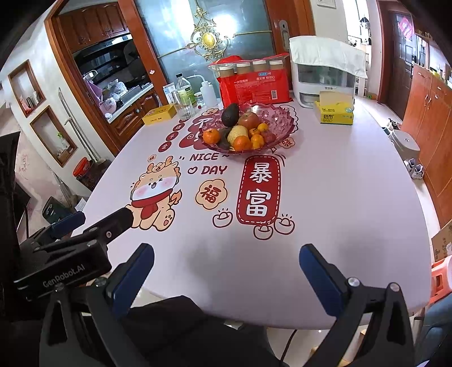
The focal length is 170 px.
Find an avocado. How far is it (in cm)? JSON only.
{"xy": [229, 116], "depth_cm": 49.2}
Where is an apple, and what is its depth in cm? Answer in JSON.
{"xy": [250, 120], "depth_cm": 48.4}
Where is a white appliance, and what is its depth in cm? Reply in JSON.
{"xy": [324, 64], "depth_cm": 38.2}
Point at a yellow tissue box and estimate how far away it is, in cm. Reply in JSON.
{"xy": [335, 107], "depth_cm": 45.0}
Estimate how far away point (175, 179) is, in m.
0.481
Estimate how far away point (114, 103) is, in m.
1.250
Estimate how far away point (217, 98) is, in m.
0.801
